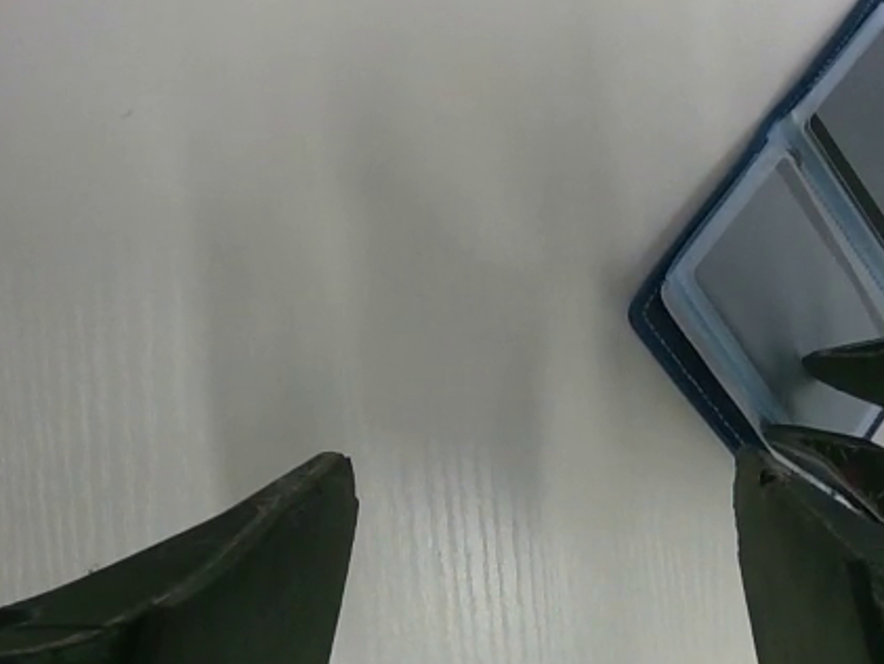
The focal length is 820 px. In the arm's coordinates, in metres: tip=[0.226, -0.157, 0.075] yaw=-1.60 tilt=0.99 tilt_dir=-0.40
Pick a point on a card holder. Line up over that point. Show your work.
Card holder: at (822, 244)
Spot straight below the gripper: (422, 450)
Gap right in the picture ≈ 0.126 m
Gap up in the picture ≈ 0.060 m
Picture right, in the arm's axes = (cos(yaw), sin(yaw)) = (cos(-1.60), sin(-1.60)) = (-0.029, -1.000)
Picture up, in the arm's axes = (-sin(yaw), cos(yaw)) = (1.000, -0.029)
Move = gap right × picture right + gap up × picture up = 0.126 × (-0.029, -1.000) + 0.060 × (1.000, -0.029) = (0.056, -0.128) m
New position = tip + move = (0.226, -0.157) + (0.056, -0.128) = (0.282, -0.285) m
Length of the move = √(0.056² + (-0.128)²) = 0.140 m
Lined up already (within 0.02 m)? 0.140 ≥ 0.02, so no
